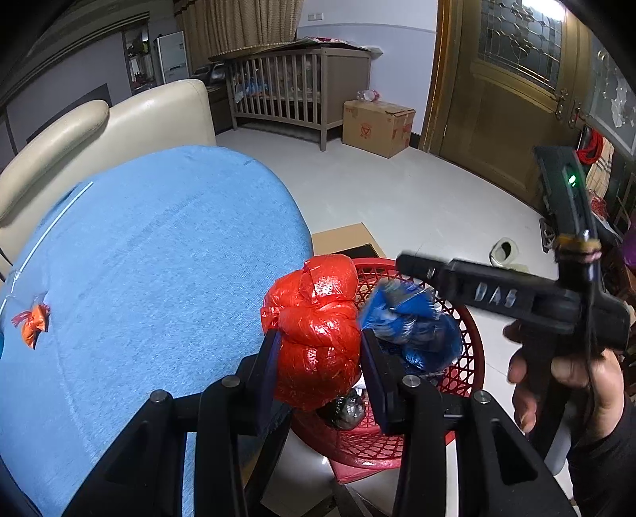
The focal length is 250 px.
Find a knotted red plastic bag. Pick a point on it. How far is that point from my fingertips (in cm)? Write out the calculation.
Where the fingertips would meet: at (316, 337), depth ≈ 13.1 cm
Knotted red plastic bag: at (316, 330), depth ≈ 10.2 cm
Forward = object depth - fingertip depth = 10.2 - 13.1 = -2.9 cm
Right of the fingertips ≈ 0.0 cm
Down from the fingertips ≈ -1.1 cm
Total distance = √(forward² + right² + down²) = √((-2.9)² + 0.0² + (-1.1)²) = 3.1 cm
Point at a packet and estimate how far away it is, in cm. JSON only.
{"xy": [398, 306], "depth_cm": 21.3}
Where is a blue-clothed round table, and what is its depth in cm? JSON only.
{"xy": [151, 259], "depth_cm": 24.7}
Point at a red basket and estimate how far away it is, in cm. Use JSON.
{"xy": [473, 350], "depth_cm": 23.0}
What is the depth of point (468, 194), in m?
1.450
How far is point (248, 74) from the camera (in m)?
1.618
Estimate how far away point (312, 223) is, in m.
1.219
